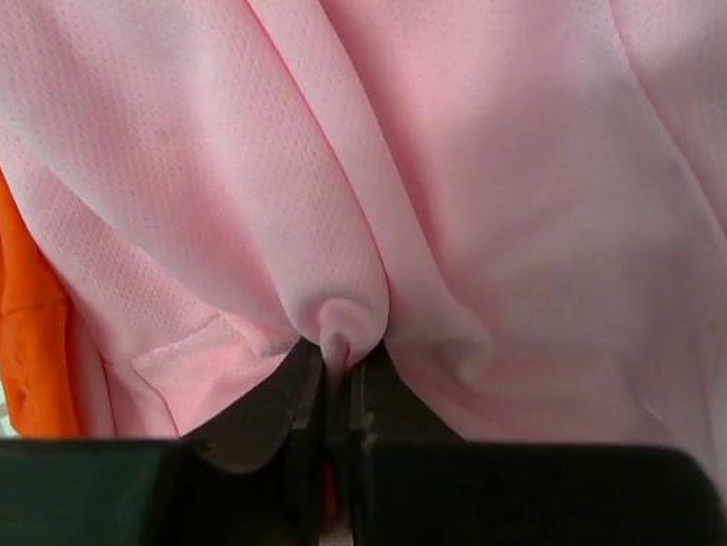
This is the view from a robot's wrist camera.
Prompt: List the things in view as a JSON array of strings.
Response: ["pink fabric", "orange fabric", "dark gripper jaws"]

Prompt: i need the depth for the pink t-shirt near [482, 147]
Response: approx. 11.5 cm

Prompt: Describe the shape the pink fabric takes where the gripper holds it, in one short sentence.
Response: It is pinched into a narrow bunch, with soft folds fanning out above.

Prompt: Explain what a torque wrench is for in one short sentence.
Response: It tightens bolts or nuts to a set amount of torque.

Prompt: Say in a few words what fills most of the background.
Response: Folded pink fabric.

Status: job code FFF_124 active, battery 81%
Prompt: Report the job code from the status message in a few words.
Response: Job code FFF_124.

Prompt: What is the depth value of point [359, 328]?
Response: approx. 12.1 cm

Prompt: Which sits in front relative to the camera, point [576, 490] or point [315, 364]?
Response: point [576, 490]

